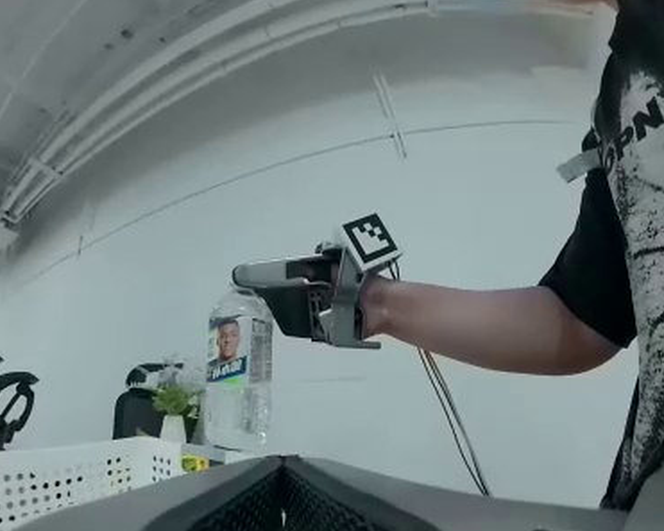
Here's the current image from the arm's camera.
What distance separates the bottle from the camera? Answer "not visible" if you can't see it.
24 centimeters.

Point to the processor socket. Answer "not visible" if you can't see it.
not visible

